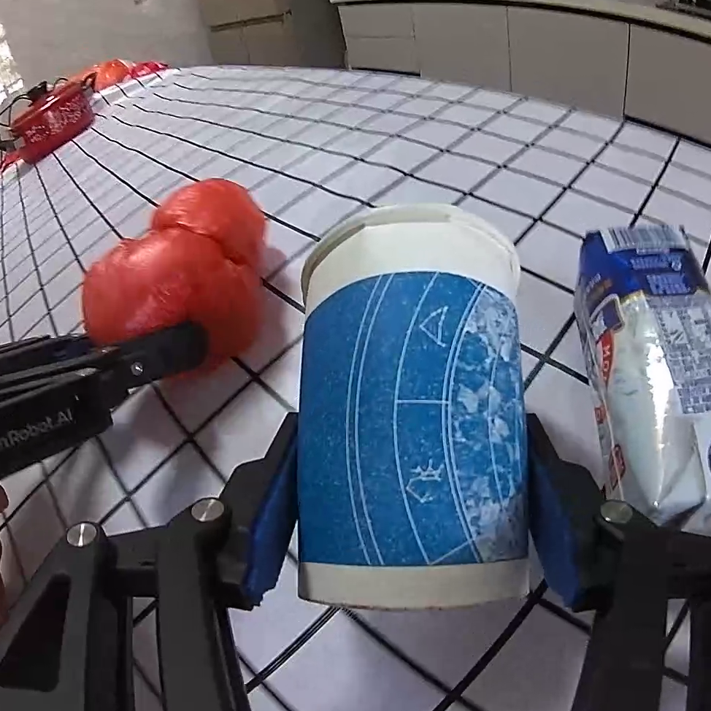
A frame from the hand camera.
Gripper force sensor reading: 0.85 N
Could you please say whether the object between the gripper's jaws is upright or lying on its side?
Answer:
Upright
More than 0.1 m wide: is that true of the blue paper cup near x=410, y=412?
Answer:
No.
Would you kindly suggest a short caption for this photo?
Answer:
Robot gripper around a blue paper cup
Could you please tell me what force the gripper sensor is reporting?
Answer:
0.85 N
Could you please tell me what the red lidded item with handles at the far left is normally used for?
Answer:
Cooking food
